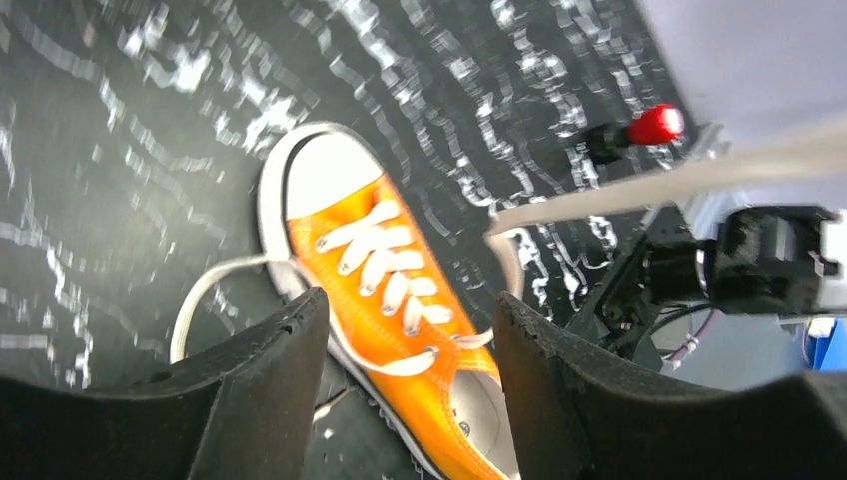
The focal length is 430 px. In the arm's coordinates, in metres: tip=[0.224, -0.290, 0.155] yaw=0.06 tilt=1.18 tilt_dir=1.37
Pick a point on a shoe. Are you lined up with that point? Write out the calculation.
Shoe: pixel (337, 222)
Where the gripper would land, going straight down: (291, 316)
Error right in the picture ≈ 0.008 m
Error up in the picture ≈ 0.049 m
Picture right, in the arm's axes = (cos(yaw), sin(yaw)) = (cos(0.06), sin(0.06)) = (0.998, 0.060)
Picture up, in the arm's axes = (-sin(yaw), cos(yaw)) = (-0.060, 0.998)
Move = error right × picture right + error up × picture up = 0.008 × (0.998, 0.060) + 0.049 × (-0.060, 0.998) = (0.005, 0.049) m
Goal = tip + move = (0.224, -0.290) + (0.005, 0.049) = (0.229, -0.241) m
Distance to move = √(0.005² + 0.049²) = 0.049 m
Lined up (within 0.02 m)? 0.049 ≥ 0.02, so no
